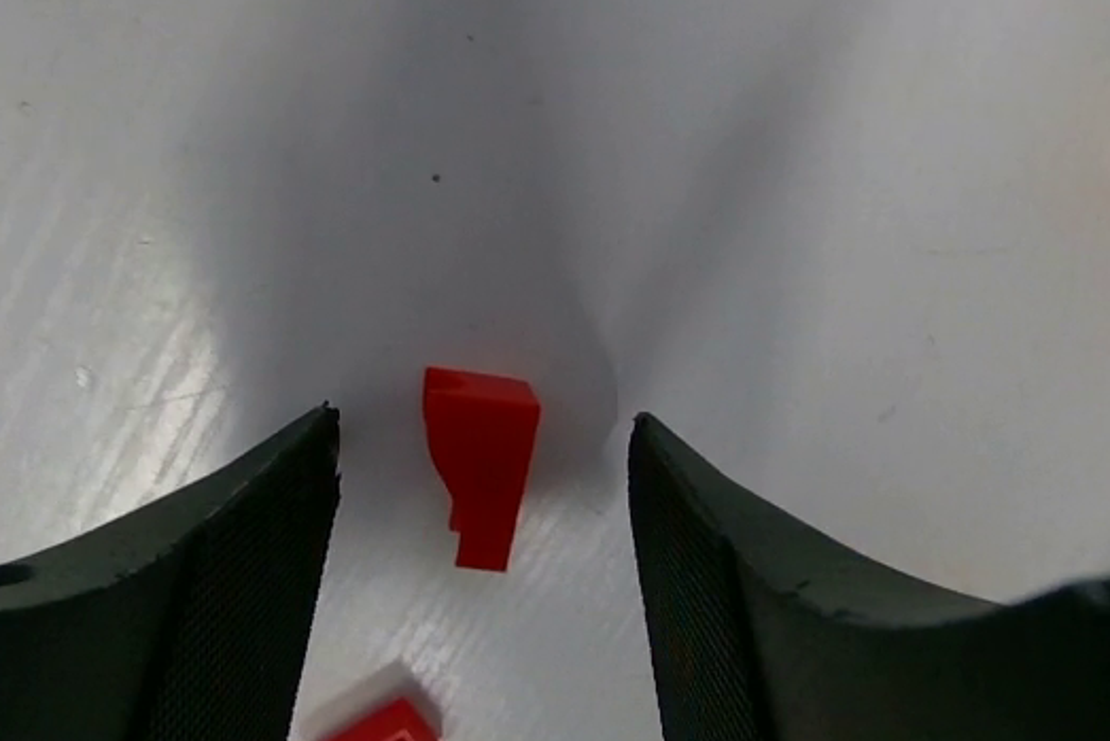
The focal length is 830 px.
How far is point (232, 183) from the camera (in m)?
0.140
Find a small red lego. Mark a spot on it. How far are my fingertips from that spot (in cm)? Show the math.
Where the fingertips would meet: pixel (479, 427), depth: about 14.9 cm
Small red lego: pixel (480, 417), depth: about 14.0 cm
Forward = object depth - fingertip depth = 14.0 - 14.9 = -0.9 cm
Right of the fingertips: about 0.1 cm
Down from the fingertips: about -0.3 cm
Distance = sqrt(forward^2 + right^2 + down^2) = sqrt((-0.9)^2 + 0.1^2 + (-0.3)^2) = 1.0 cm
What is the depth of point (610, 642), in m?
0.172
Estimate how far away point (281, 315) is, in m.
0.146
